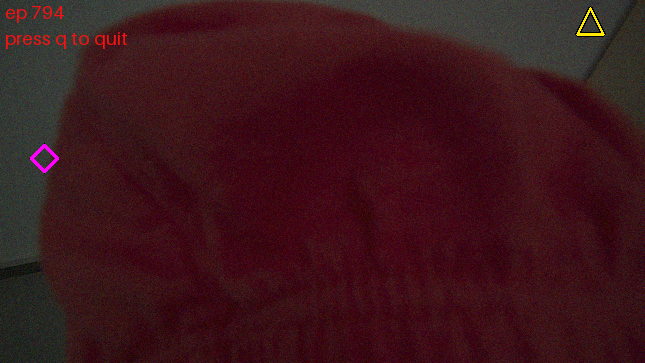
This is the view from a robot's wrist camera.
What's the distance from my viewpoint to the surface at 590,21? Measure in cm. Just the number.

46.7

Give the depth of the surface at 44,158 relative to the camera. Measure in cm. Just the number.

43.8

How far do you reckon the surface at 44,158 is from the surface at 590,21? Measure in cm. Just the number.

111.1

